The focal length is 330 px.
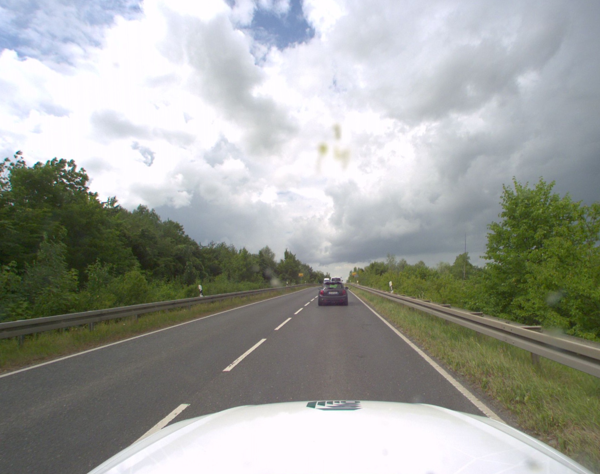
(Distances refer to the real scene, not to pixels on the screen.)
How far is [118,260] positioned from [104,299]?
13516 millimetres

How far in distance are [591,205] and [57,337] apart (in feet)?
40.0

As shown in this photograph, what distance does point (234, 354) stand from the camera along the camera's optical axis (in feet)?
22.0

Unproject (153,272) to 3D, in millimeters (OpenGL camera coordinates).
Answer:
(-14951, -3849, -35238)

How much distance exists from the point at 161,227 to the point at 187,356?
5144cm

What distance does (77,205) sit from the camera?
23707mm

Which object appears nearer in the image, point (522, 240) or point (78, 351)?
point (78, 351)

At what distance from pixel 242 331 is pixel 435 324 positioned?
5.60 m

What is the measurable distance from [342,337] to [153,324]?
645cm

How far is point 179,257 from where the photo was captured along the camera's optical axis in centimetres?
5156

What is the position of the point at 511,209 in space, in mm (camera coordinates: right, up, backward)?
(6364, 791, -9439)

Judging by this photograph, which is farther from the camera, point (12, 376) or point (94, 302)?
point (94, 302)

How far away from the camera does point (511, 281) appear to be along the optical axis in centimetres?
984

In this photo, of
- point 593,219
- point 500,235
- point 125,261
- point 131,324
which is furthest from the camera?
point 125,261

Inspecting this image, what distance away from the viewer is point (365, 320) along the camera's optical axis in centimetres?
1137

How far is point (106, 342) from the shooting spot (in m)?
8.50

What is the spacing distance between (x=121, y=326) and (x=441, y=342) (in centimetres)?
950

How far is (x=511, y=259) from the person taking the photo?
8.87 meters

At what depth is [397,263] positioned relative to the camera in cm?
6920

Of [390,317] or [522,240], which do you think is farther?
[390,317]

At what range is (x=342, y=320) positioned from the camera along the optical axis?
11491 millimetres

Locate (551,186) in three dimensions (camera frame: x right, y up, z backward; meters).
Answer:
(7.47, 1.46, -9.29)

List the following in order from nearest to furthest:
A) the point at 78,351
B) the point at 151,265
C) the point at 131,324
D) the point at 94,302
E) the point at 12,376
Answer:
1. the point at 12,376
2. the point at 78,351
3. the point at 131,324
4. the point at 94,302
5. the point at 151,265
